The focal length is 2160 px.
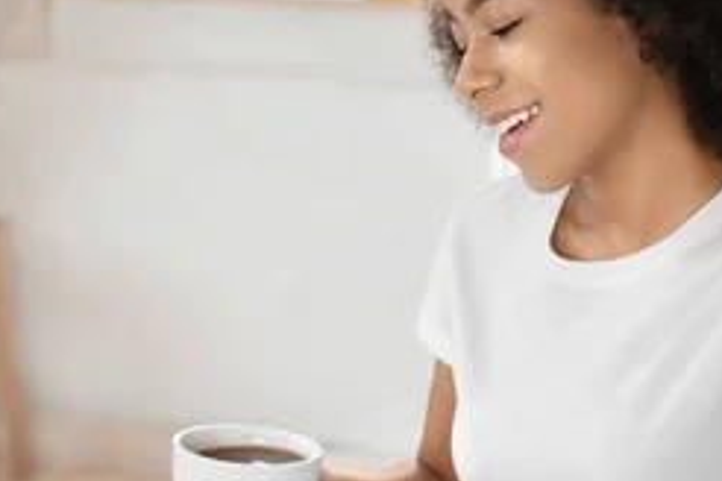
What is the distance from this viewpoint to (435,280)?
1.53 metres

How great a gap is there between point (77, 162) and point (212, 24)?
0.35m

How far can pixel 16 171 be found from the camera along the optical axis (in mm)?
3629

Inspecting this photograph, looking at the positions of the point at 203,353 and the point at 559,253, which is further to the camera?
the point at 203,353

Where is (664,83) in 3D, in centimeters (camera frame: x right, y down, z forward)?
(20, -10, 139)

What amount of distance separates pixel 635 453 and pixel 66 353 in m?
2.43

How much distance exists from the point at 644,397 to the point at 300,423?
86.5 inches

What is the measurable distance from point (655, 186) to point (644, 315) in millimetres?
89

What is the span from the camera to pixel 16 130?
3610 millimetres

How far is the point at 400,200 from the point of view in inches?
132

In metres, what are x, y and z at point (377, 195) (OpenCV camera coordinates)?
(0.03, -0.07, 3.38)

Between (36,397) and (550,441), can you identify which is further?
(36,397)

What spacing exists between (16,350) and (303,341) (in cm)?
54

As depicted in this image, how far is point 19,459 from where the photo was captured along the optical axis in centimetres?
360

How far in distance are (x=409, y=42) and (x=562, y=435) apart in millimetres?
1982

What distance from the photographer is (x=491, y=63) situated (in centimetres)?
137

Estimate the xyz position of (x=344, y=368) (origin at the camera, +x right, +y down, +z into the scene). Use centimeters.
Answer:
(-3, 20, 346)

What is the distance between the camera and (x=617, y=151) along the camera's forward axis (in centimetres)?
140

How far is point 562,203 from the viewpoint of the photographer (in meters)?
1.50

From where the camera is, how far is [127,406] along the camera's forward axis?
3.64 m

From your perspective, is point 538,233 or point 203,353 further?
point 203,353
